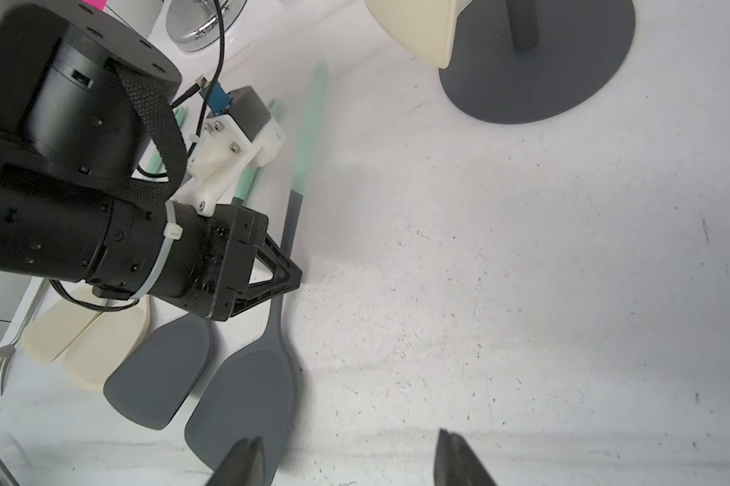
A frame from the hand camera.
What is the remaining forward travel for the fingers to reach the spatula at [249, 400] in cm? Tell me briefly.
Looks like 16.1 centimetres.
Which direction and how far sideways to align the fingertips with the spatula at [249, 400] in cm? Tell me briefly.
From here, 7.8 centimetres left.
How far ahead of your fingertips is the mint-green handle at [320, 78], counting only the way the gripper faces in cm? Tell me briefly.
Close to 38.0 centimetres.
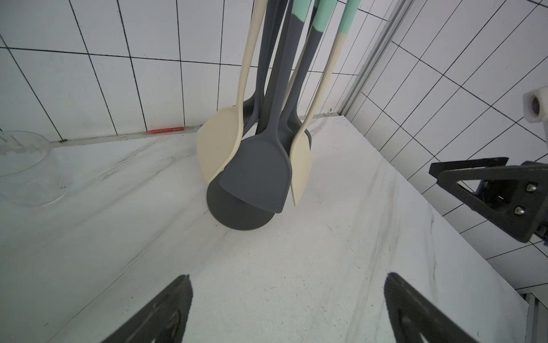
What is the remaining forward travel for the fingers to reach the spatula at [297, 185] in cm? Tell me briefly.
Looks like 19.1 centimetres.
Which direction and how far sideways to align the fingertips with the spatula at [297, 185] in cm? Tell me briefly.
From here, 2.2 centimetres right.
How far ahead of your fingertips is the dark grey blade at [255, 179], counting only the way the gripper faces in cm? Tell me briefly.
Close to 16.8 centimetres.
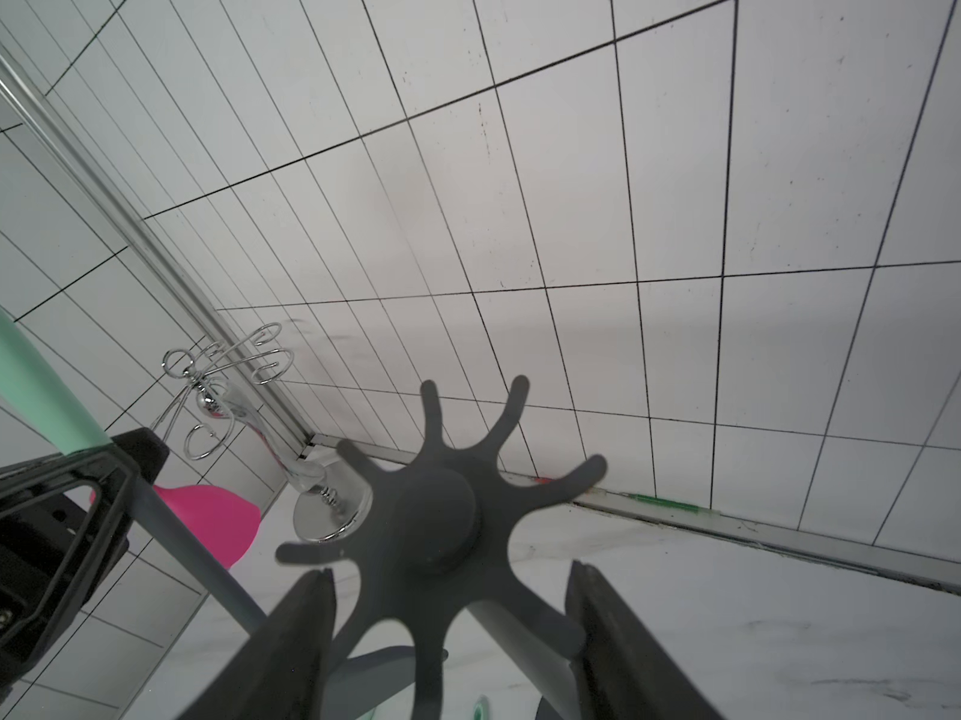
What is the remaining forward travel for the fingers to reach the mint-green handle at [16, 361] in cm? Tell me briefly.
Looks like 6.9 centimetres.
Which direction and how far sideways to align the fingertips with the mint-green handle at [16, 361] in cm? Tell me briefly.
From here, 16.0 centimetres left.
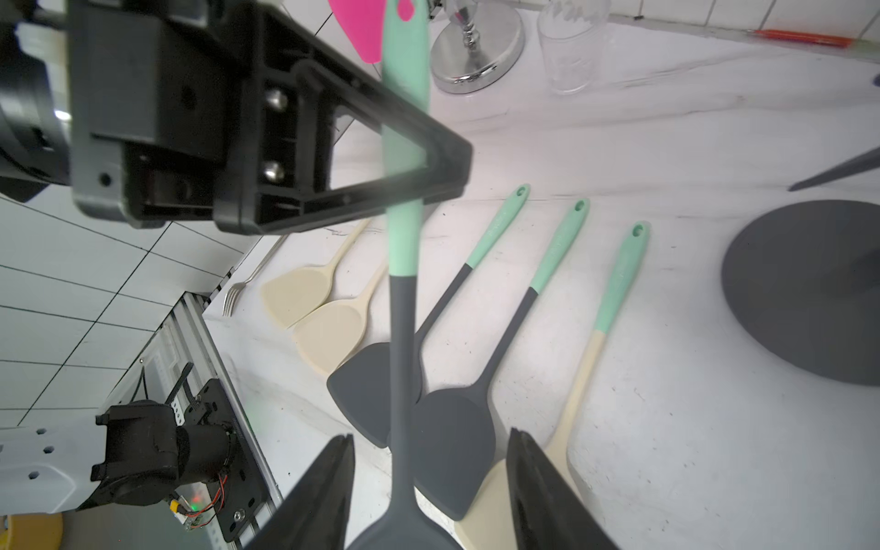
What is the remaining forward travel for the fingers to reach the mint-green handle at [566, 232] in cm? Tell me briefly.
Looks like 25.6 centimetres.
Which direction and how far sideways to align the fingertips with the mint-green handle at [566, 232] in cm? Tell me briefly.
From here, 14.8 centimetres right.
